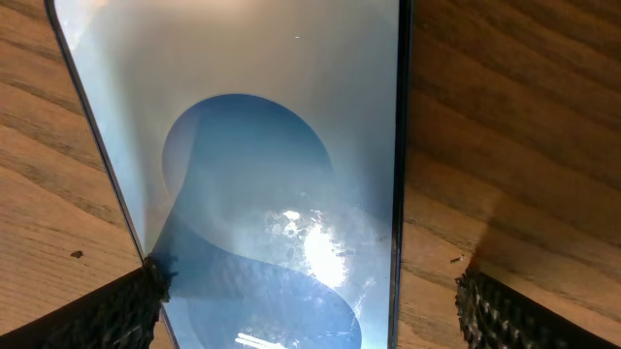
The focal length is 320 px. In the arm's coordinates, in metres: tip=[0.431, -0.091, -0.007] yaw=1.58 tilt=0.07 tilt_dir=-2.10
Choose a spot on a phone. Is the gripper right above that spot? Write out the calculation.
Phone: at (262, 145)
Going straight down, the gripper lands at: (310, 283)
Offset right in the picture ≈ -0.013 m
Offset up in the picture ≈ 0.044 m
Picture right, in the arm's axes = (cos(yaw), sin(yaw)) = (cos(1.58), sin(1.58)) = (-0.009, 1.000)
Picture up, in the arm's axes = (-sin(yaw), cos(yaw)) = (-1.000, -0.009)
Move = offset right · picture right + offset up · picture up = -0.013 · (-0.009, 1.000) + 0.044 · (-1.000, -0.009) = (-0.044, -0.013) m
Goal = tip + move = (0.431, -0.091) + (-0.044, -0.013) = (0.387, -0.104) m
Length of the move = √((-0.044)² + (-0.013)²) = 0.046 m
Lined up (within 0.02 m)? 0.046 ≥ 0.02, so no
